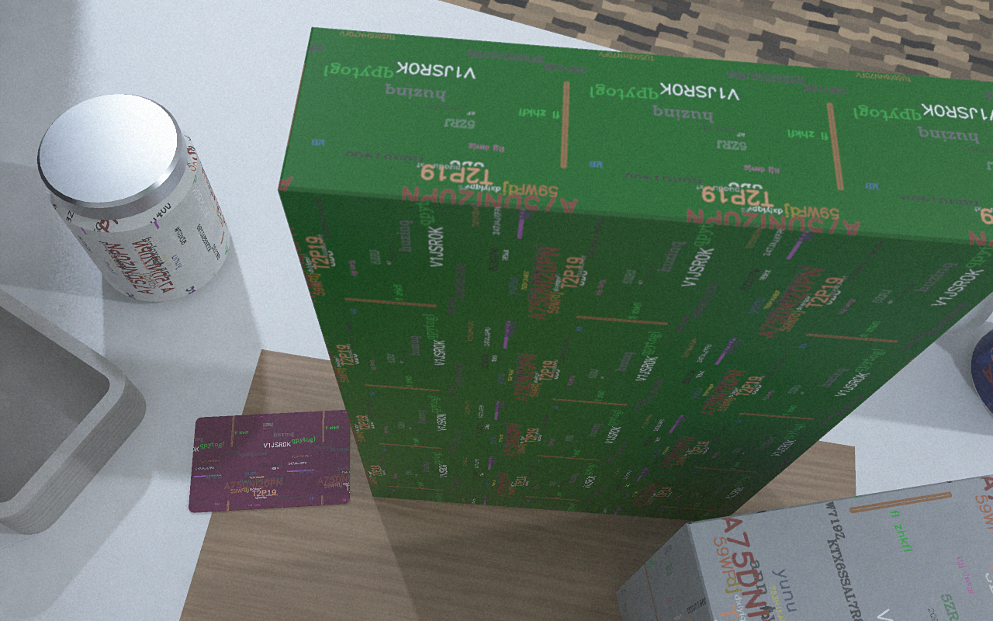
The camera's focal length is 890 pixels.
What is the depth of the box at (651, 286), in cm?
25.3
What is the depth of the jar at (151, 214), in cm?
48.3
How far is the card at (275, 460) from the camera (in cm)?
48.8
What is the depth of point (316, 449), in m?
0.496
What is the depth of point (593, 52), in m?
0.245
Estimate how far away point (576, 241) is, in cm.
23.4
